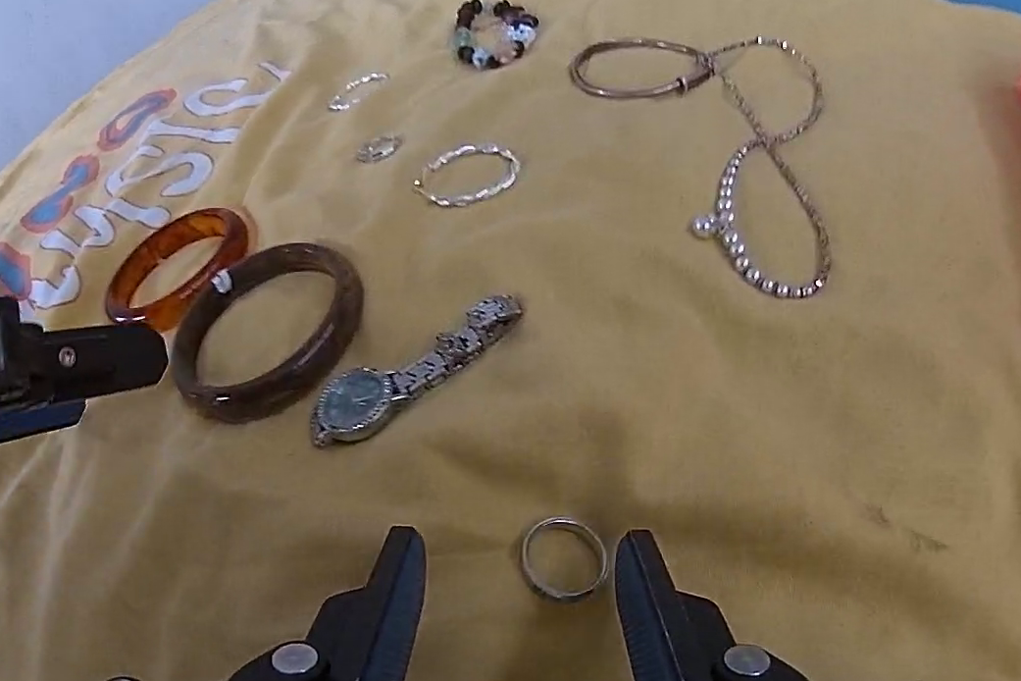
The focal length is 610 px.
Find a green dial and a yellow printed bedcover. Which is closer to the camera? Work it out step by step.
Green dial: at (353, 403), depth ~ 16.7 cm
Yellow printed bedcover: at (702, 488), depth ~ 13.2 cm
Compare the depths: 13.2 < 16.7
Closer: yellow printed bedcover
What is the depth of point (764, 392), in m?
0.144
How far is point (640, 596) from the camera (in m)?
0.096
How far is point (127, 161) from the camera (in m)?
0.327
